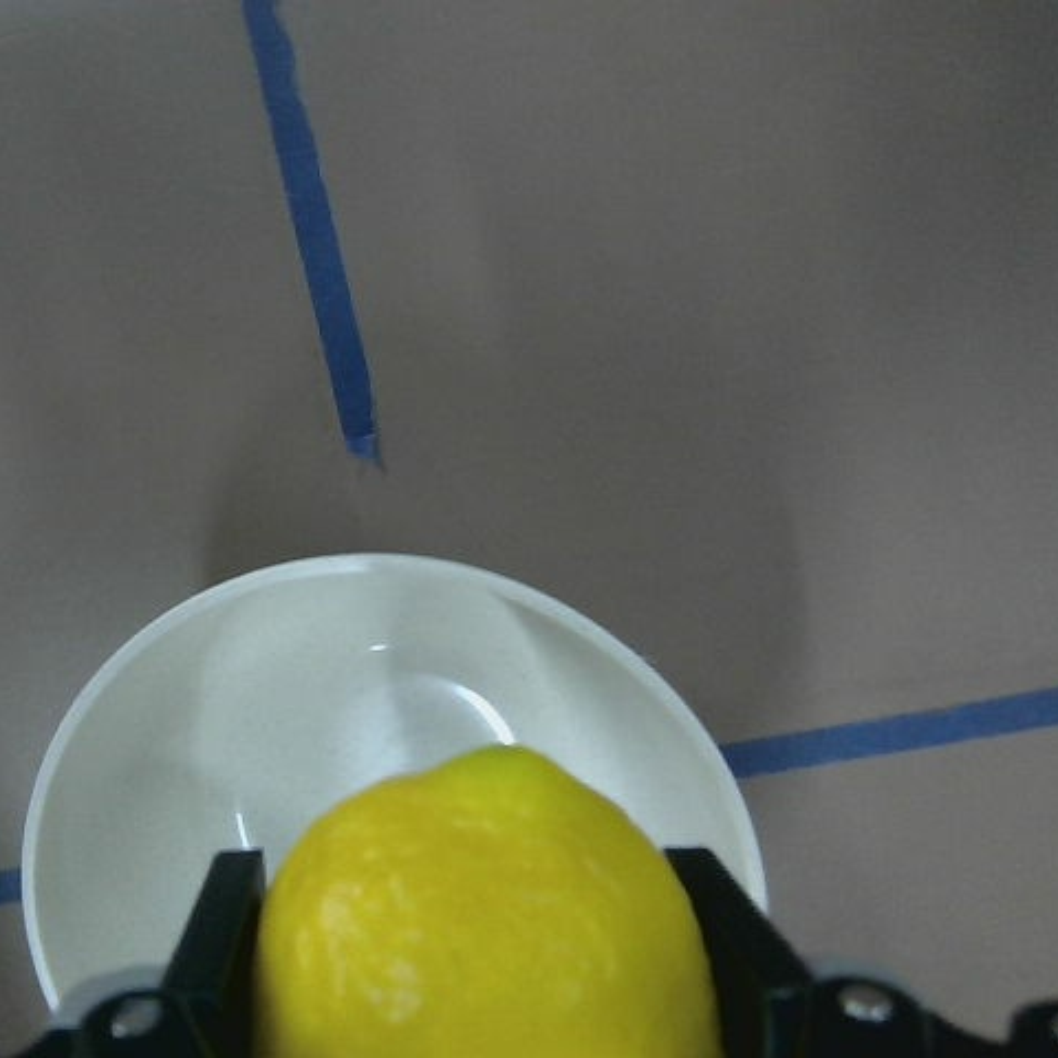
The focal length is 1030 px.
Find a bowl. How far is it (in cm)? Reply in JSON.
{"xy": [316, 677], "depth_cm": 26.9}
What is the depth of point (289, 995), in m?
0.134
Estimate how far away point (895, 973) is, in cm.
27.0
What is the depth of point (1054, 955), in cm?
26.4
